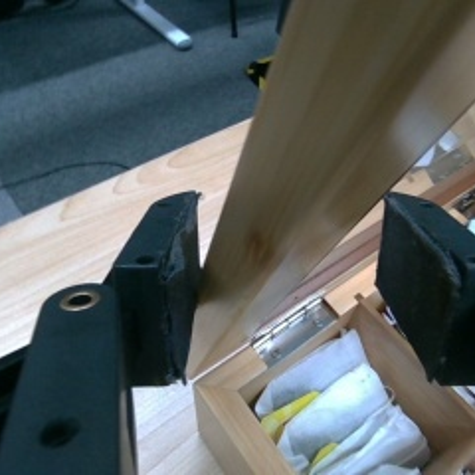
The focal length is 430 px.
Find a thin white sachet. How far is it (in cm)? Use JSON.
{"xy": [388, 440], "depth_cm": 17.6}
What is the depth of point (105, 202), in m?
0.310
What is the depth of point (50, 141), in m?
1.291
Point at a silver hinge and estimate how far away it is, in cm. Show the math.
Location: (285, 335)
Edge pixels: (260, 353), (326, 306)
Size in pixels = sqrt((326 - 260)^2 + (353 - 306)^2) = 81 px
Physical size ≈ 3.6 cm
Distance from the camera = focal length * physical size / size in pixels = 430 * 3.6 / 81 = 19.1 cm
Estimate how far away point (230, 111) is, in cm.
144.8
